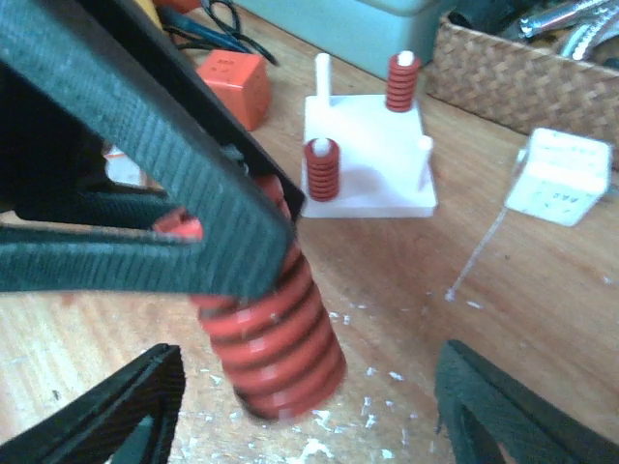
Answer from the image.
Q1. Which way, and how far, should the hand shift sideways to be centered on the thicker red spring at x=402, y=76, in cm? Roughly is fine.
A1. My estimate is 9 cm right.

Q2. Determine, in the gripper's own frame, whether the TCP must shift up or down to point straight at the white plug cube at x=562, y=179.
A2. Shift down.

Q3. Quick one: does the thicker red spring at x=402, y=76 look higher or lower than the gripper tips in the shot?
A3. The thicker red spring at x=402, y=76 is higher in the shot.

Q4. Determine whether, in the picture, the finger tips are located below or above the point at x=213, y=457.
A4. In the picture, the finger tips are above the point at x=213, y=457.

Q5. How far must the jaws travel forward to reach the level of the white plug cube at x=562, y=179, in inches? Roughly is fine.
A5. 8 in ahead.

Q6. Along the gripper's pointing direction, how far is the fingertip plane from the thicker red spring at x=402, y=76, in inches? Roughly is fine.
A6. Approx. 13 in.

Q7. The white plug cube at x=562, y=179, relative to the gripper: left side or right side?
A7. The white plug cube at x=562, y=179? right.

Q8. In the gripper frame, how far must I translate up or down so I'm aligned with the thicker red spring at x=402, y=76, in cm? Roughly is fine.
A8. Move the gripper 4 cm up.

